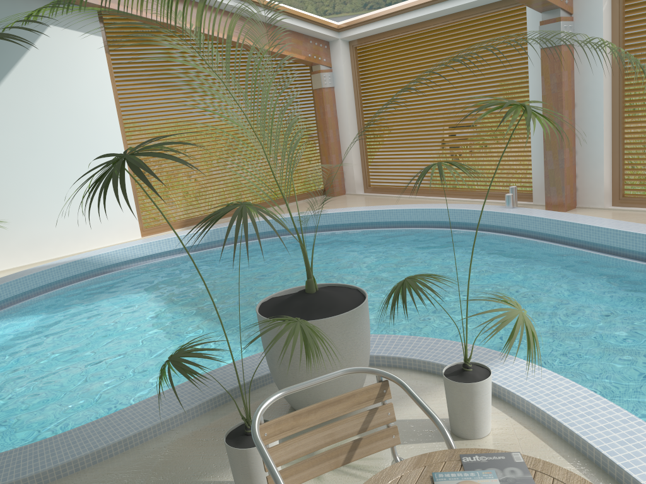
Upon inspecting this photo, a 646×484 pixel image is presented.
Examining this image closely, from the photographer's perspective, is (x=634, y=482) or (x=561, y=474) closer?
(x=561, y=474)

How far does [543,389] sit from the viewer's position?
3.09 meters

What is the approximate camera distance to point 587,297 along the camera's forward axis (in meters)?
5.23

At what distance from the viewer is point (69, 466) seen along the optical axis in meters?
2.96

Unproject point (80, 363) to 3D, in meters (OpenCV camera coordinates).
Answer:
(-2.22, 1.12, 5.12)

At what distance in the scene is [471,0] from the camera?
8.38m

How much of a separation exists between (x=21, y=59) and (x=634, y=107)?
337 inches

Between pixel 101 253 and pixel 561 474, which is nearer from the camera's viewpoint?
pixel 561 474

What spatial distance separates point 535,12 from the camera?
765 cm

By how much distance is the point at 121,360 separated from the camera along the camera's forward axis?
5096 mm

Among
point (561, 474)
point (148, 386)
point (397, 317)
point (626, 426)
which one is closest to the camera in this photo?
point (561, 474)

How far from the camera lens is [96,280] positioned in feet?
26.6

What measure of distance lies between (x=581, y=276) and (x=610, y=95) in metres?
2.94

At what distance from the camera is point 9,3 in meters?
7.92

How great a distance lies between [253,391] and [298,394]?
0.61 m

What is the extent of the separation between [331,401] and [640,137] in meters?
7.04

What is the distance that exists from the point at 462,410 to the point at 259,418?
1297 millimetres

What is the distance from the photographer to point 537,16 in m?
7.65

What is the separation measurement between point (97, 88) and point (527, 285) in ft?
23.0

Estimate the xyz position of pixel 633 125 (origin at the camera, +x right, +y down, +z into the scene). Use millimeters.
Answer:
(7496, -2829, 13524)

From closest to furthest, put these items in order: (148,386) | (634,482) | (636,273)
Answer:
(634,482) → (148,386) → (636,273)

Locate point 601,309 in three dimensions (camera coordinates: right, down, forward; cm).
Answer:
(245, 59, 493)
